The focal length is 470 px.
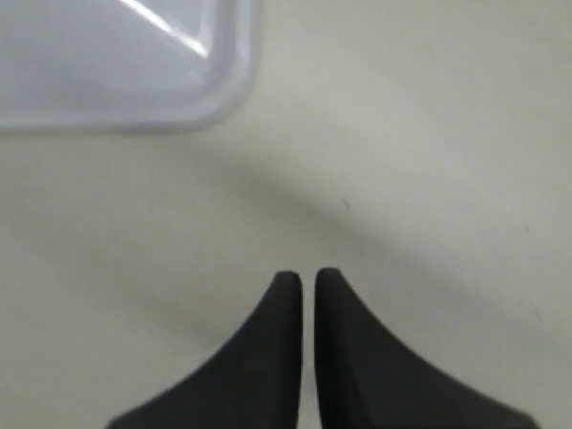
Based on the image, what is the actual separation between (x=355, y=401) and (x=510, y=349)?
0.198 meters

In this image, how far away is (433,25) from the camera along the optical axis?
0.208m

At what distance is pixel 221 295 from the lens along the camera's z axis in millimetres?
226

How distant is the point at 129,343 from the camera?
230 millimetres

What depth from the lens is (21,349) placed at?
0.231 metres

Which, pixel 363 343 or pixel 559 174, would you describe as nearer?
pixel 363 343

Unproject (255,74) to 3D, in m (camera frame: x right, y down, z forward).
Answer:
(-0.013, -0.062, 0.208)

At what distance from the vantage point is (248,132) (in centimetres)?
21.3

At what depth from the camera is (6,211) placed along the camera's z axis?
8.66 inches

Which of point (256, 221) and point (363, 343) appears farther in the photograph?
point (256, 221)

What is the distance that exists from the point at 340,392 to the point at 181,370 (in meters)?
0.181

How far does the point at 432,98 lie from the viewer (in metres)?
0.212

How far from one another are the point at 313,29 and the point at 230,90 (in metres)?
0.046

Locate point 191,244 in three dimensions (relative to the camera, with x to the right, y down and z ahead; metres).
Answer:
(-0.044, 0.014, 0.222)

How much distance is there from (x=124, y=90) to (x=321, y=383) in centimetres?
16.1

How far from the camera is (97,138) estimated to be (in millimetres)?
211

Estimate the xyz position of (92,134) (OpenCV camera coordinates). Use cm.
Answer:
(-8.5, -3.5, 21.0)

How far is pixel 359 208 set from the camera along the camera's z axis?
0.716 feet

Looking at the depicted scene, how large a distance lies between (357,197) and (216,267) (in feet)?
0.241

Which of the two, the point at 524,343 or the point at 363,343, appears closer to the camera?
the point at 363,343

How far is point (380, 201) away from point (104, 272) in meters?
0.133
